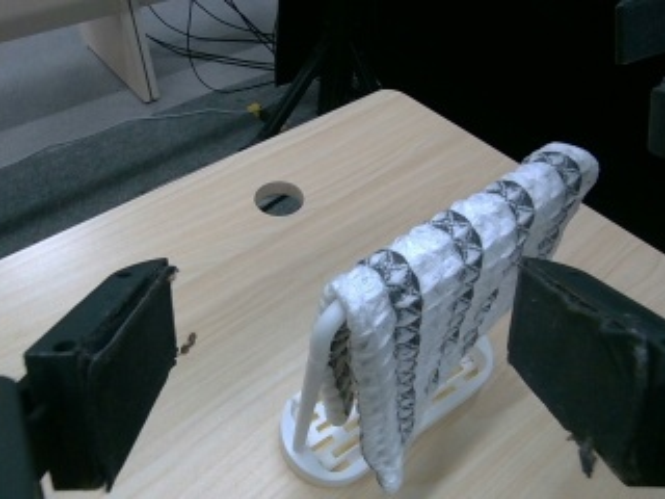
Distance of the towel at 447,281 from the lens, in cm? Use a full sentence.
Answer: The camera is separated from the towel at 447,281 by 16.6 centimeters.
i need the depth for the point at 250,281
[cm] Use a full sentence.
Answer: The distance from the camera to the point at 250,281 comes out to 38.4 centimeters.
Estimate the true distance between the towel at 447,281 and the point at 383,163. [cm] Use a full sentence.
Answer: A straight line from the towel at 447,281 to the point at 383,163 would be 35.0 centimeters long.
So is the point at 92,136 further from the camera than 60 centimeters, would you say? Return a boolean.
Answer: true
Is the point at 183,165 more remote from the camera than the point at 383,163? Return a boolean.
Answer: true
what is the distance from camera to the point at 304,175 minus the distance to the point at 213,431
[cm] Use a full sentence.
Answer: Along the depth axis, the point at 304,175 lies beyond the point at 213,431 by 17.5 centimeters.
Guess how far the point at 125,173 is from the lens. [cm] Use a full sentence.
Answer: The camera is separated from the point at 125,173 by 138.2 centimeters.
